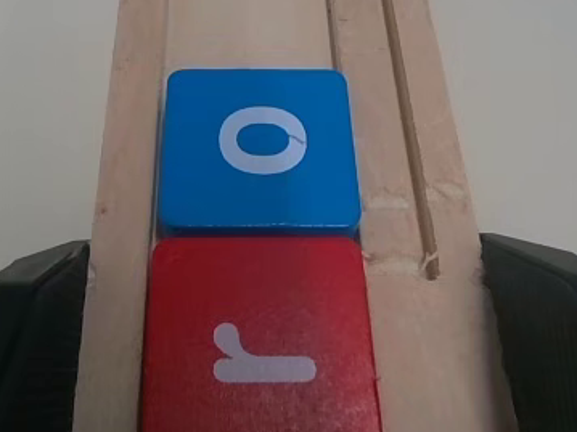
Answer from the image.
Prompt: Give me the range from the camera to the spot at (248, 57).
(A) 42 centimetres
(B) 23 centimetres
(C) 12 centimetres
Response: (C)

Prompt: Nearer to camera: the spot at (328, 411), or the spot at (442, 209)?
(A) the spot at (442, 209)
(B) the spot at (328, 411)
Response: (B)

Prompt: Depth reading at the spot at (139, 65)?
(A) 12 centimetres
(B) 4 centimetres
(C) 20 centimetres
(D) 7 centimetres
Response: (A)

Prompt: What's the z-distance of the spot at (410, 21) from the camera?
(A) 13 centimetres
(B) 8 centimetres
(C) 21 centimetres
Response: (A)

Prompt: Let me know the depth of the spot at (349, 118).
(A) 11 centimetres
(B) 5 centimetres
(C) 44 centimetres
(D) 22 centimetres
Response: (A)

Prompt: How far away from the viewer does the spot at (317, 243) sit?
(A) 2 centimetres
(B) 9 centimetres
(C) 4 centimetres
(D) 1 centimetre
Response: (B)

